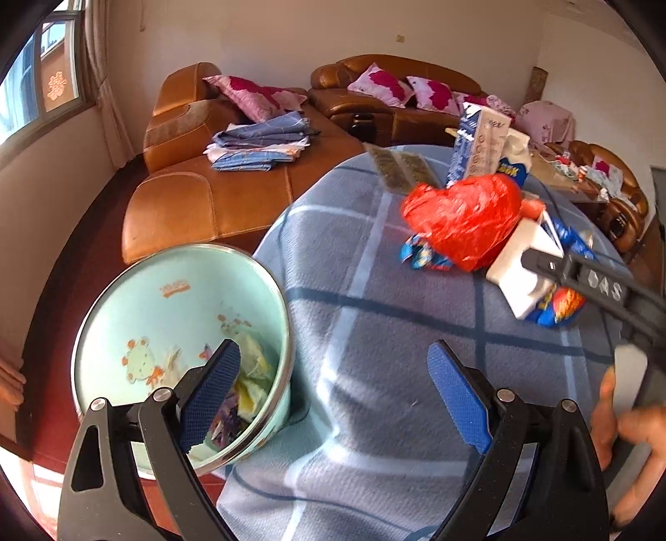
[request] Based on this photo, what's the distance between point (523, 115) and the pale green bin at pixel (137, 308)? Tell me briefly.
[reply] About 4.155 metres.
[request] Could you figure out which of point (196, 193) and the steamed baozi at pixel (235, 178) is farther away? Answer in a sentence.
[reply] There isn't a steamed baozi in this view.
[request] depth of point (479, 170)
Tell me briefly.
[reply] Around 0.273 metres.
